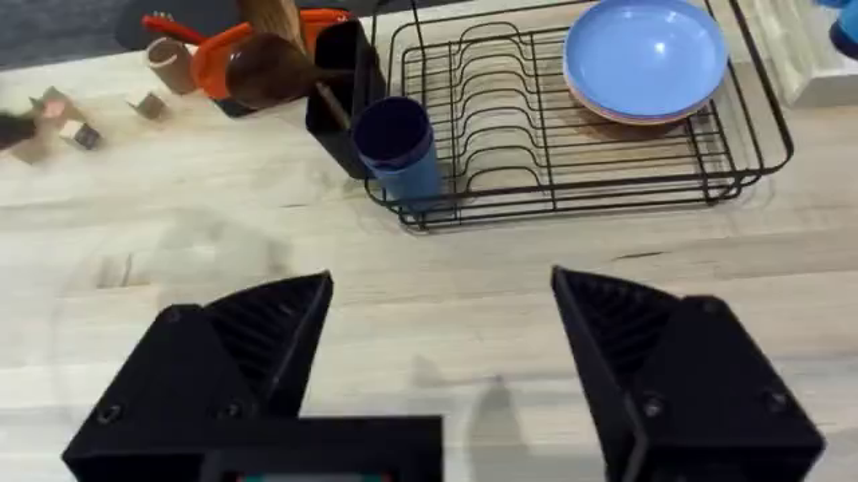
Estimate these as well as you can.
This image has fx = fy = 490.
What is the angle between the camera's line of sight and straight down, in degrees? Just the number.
26
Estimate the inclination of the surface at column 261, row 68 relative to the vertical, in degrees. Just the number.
7
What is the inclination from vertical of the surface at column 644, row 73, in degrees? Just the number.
88
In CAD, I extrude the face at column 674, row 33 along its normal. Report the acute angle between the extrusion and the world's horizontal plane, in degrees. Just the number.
66
